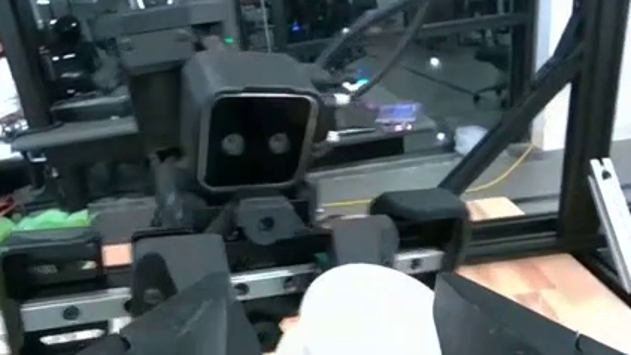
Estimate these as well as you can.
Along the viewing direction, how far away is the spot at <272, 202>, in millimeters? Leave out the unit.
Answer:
197
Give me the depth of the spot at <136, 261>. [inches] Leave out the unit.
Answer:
6
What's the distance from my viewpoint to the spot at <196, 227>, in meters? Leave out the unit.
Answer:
0.19
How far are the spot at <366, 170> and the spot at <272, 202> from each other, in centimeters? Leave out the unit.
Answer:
70
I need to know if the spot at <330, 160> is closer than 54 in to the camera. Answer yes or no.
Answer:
yes
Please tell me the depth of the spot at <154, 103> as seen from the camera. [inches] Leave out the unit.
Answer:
9
